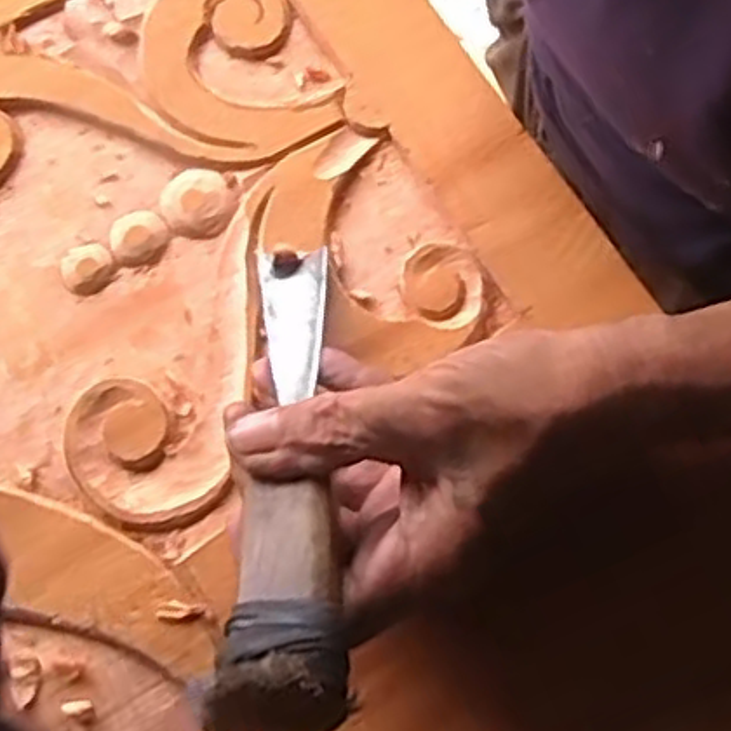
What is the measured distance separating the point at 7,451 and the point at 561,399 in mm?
215

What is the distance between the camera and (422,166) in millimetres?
411

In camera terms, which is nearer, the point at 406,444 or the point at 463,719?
the point at 406,444

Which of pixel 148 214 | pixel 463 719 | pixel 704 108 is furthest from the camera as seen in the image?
pixel 148 214

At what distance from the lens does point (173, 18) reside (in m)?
0.43

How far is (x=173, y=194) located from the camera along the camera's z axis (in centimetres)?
41.2

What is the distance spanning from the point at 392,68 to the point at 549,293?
0.385 ft

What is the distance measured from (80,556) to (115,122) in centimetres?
17.8

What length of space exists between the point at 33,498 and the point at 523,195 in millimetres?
227

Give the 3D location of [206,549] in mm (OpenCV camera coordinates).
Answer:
(-60, 69, 378)

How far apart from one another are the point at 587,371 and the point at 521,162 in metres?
0.13

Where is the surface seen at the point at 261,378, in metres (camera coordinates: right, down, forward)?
(-0.038, 0.005, 0.366)

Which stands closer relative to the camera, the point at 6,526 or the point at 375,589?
the point at 375,589

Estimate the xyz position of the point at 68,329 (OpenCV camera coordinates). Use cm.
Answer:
(-11.8, -1.4, 39.9)

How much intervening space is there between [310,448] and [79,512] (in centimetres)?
11.6

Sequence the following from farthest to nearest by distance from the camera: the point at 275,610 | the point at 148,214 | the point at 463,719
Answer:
1. the point at 148,214
2. the point at 463,719
3. the point at 275,610

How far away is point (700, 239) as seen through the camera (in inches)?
16.59

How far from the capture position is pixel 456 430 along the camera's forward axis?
0.31m

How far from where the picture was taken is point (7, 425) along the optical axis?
39.0 cm

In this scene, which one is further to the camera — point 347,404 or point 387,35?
point 387,35

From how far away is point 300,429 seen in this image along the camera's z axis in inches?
12.47

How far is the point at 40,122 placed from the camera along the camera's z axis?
41.7cm

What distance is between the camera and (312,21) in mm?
428
